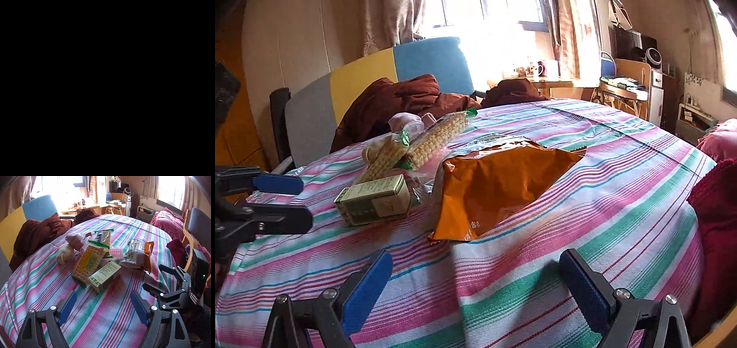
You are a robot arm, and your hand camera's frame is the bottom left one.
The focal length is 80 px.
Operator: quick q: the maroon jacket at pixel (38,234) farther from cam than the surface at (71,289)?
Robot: yes
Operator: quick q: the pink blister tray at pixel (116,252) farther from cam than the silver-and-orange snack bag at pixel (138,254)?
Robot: yes
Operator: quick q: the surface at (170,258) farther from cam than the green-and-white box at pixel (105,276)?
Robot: yes
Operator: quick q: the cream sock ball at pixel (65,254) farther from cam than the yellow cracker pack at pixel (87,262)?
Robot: yes
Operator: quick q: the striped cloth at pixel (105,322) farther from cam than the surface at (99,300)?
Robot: no
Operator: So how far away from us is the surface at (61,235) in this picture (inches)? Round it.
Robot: The camera is 14 inches from the surface at (61,235).
